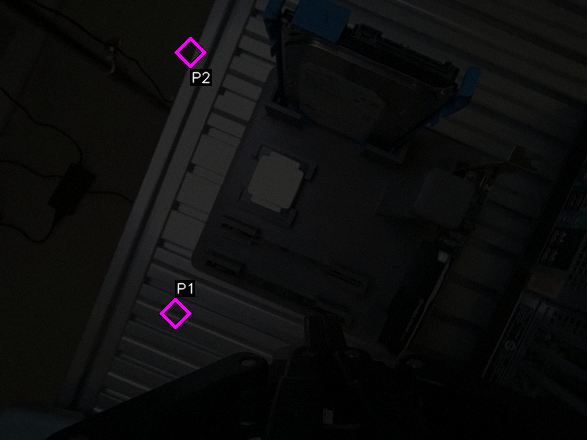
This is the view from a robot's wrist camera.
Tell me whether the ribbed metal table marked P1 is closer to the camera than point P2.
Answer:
Yes
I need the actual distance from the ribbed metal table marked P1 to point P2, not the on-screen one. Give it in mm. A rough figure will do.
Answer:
~1112 mm
